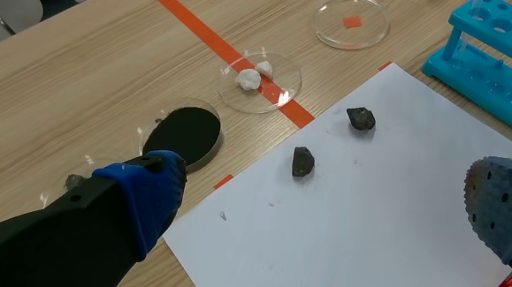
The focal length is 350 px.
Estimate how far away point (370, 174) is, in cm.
31.6
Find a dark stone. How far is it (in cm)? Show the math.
Pixel: (303, 160)
Edges: (303, 147), (303, 176)
Span in the image = 176 - 147 = 29 px
Physical span ≈ 2.6 cm
Distance from the camera = focal length × physical span / span in the image = 350 × 2.6 / 29 = 31.4 cm
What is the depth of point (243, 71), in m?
0.377
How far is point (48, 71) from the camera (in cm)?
42.2
